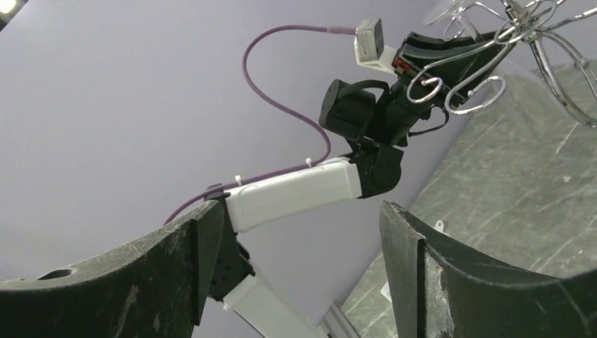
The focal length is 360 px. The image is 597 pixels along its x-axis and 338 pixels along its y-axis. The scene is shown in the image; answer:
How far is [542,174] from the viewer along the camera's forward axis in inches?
23.44

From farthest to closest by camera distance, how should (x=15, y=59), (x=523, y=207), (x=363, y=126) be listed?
(x=15, y=59)
(x=523, y=207)
(x=363, y=126)

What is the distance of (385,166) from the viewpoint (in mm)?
483

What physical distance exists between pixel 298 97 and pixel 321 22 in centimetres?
17.1

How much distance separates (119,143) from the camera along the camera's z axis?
71.2 cm

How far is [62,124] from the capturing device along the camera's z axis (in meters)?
0.686

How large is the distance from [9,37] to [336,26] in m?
0.620

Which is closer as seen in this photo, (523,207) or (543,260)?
(543,260)

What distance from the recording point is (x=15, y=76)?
66.1 centimetres

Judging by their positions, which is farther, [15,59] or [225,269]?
[15,59]

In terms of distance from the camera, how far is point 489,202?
65.6 centimetres

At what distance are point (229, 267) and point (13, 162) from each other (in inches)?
19.98

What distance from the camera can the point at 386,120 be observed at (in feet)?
1.596

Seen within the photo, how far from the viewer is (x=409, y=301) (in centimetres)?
10.2

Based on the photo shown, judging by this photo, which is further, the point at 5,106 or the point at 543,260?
the point at 5,106

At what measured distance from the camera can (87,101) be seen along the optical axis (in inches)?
27.22

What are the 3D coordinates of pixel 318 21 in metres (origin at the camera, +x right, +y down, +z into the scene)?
(0.044, -0.322, 0.779)

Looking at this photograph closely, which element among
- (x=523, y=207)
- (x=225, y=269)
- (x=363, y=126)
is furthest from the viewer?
(x=523, y=207)

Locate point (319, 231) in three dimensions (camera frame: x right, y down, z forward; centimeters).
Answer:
(5.0, 14.5, 82.9)

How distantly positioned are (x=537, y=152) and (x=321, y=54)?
1.553 ft

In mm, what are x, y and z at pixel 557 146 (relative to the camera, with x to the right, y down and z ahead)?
(455, -39, 602)

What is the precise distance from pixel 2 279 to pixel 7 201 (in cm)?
14.8

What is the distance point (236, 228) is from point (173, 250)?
362 mm
